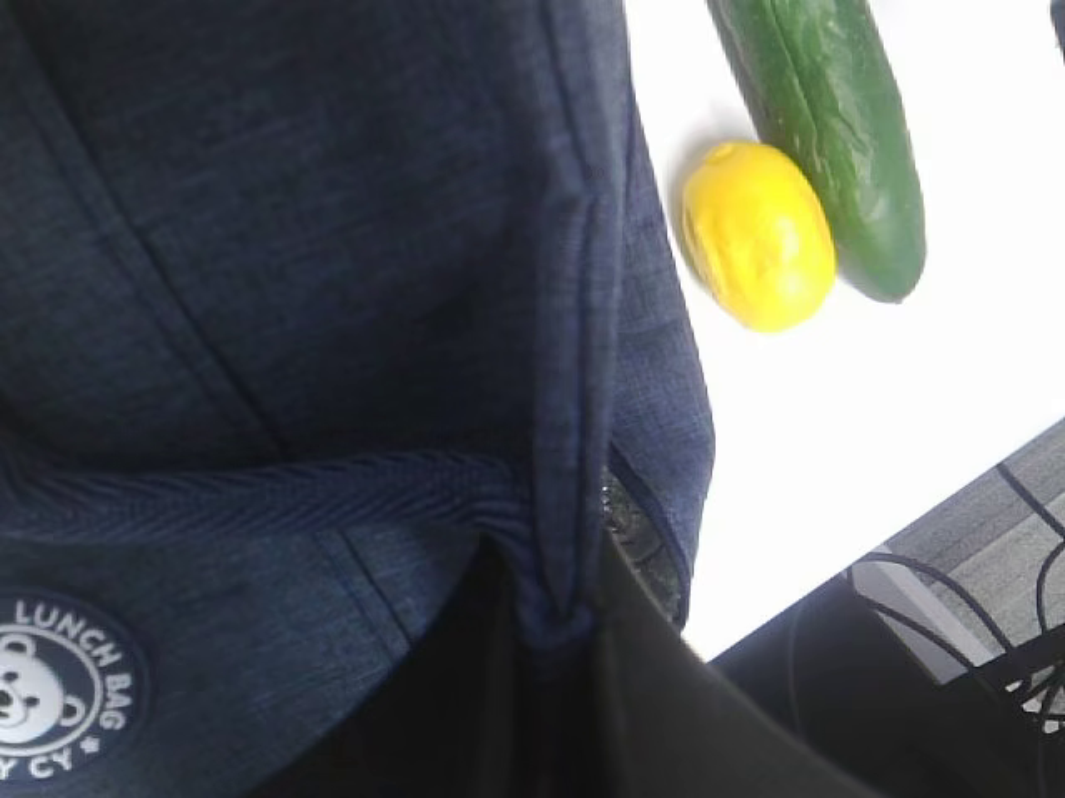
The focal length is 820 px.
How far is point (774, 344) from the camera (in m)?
0.331
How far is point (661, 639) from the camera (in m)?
0.088
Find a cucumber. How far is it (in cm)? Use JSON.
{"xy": [807, 59], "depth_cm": 28.4}
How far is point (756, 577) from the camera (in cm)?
34.5
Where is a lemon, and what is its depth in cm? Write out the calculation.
Position in the image: (756, 225)
Edges: (714, 148), (801, 322)
Size in the image = √((801 - 714)² + (322 - 148)²) = 195 px
Physical size ≈ 7.1 cm
Depth = focal length × physical size / size in the image = 820 × 7.1 / 195 = 29.9 cm
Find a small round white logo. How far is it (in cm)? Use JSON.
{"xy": [72, 669], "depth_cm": 16.6}
